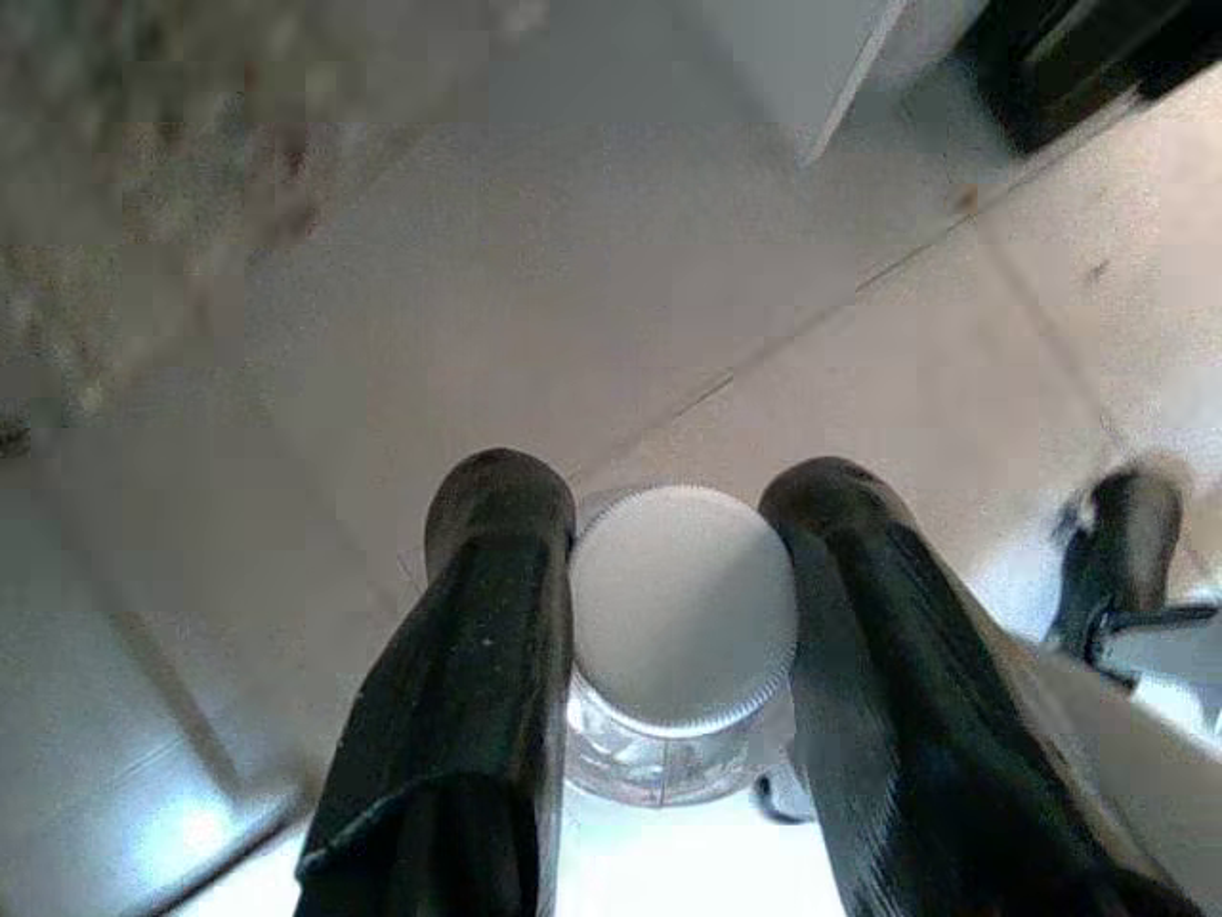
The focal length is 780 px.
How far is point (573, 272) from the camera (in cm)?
65.9
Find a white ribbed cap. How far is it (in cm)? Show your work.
Position in the image: (684, 619)
Edge pixels: (676, 485), (692, 735)
Span in pixels = sqrt((692 - 676)^2 + (735 - 485)^2) = 251 px
Physical span: about 2.8 cm
Distance = focal length * physical span / span in pixels = 780 * 2.8 / 251 = 8.7 cm
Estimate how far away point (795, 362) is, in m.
0.642
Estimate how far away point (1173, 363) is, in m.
0.621
